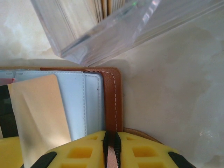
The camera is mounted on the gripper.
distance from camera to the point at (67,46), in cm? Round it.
9 centimetres.
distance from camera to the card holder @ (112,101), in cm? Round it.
9 centimetres.
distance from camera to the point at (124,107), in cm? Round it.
9 centimetres.
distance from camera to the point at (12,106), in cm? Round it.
10 centimetres.
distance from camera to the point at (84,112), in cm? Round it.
9 centimetres.
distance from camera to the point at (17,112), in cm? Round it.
10 centimetres.
